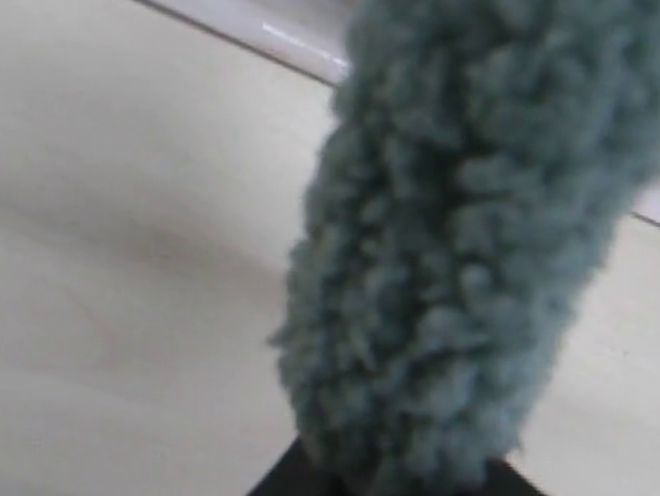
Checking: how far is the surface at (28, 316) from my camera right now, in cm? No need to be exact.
15 cm

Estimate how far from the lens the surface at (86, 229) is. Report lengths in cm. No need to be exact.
15 cm

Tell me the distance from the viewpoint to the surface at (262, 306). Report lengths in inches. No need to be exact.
7 in

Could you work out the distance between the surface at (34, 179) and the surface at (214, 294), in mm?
44 mm

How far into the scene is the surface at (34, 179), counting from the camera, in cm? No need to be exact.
15 cm

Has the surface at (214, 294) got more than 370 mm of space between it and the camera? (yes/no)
No

